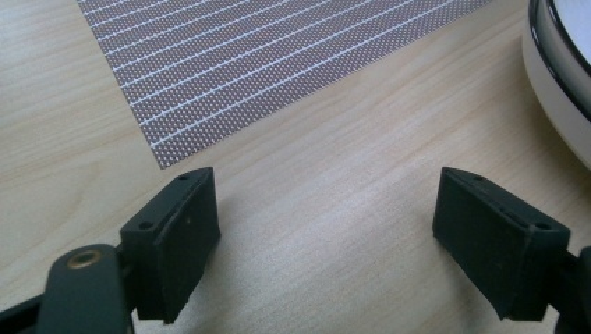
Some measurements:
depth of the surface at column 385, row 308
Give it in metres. about 0.093 m
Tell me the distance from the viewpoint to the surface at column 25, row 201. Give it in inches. about 4.4 in
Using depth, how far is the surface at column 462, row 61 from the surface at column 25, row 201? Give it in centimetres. about 19.4 cm
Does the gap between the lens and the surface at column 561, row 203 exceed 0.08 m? yes
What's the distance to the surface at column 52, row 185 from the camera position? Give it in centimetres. about 11.4 cm
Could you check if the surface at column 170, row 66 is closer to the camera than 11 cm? no
